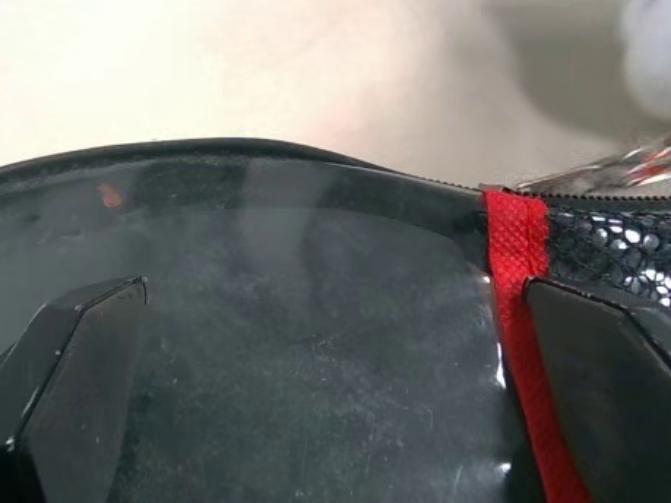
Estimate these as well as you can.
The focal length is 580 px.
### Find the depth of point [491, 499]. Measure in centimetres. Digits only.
9.4

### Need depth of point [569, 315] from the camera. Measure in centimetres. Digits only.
9.2

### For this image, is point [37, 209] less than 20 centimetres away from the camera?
Yes.

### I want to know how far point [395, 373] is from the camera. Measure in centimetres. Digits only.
10.4

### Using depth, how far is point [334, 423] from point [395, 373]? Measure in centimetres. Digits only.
1.4

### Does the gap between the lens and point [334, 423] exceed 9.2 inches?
No.

